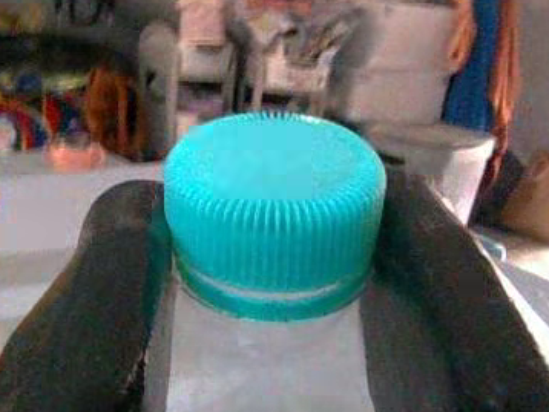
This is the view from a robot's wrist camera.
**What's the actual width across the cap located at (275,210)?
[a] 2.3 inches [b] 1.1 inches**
[b] 1.1 inches

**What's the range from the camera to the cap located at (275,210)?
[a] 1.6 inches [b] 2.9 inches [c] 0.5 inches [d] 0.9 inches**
[b] 2.9 inches

